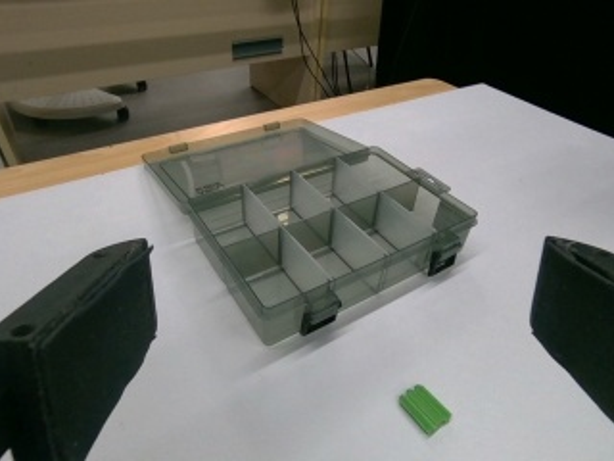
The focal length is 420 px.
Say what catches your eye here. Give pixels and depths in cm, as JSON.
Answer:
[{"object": "green block", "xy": [425, 408], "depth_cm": 24.5}, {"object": "compartment box", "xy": [325, 235], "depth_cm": 33.8}]

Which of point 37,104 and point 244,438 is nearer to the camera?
point 244,438

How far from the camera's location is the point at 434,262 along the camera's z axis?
32.0 cm

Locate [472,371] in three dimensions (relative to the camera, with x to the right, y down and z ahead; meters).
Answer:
(0.107, 0.091, 0.270)

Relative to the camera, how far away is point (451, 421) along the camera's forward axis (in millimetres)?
243

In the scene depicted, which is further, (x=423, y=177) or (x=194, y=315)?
(x=423, y=177)

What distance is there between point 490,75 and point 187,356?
111.5 cm

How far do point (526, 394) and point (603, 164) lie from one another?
14.64 inches

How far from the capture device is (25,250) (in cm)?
32.5

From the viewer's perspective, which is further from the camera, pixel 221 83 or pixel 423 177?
pixel 221 83

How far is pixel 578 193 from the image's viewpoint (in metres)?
0.45

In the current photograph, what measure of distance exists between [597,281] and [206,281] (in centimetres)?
27.4

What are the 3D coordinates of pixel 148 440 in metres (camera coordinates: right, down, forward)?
(-0.086, 0.114, 0.221)

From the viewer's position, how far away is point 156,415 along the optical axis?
9.16 inches

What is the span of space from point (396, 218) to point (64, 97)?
1.86m

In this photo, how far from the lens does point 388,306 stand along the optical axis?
308 mm

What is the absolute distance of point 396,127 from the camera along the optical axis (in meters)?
0.54

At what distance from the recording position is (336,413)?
0.24 meters
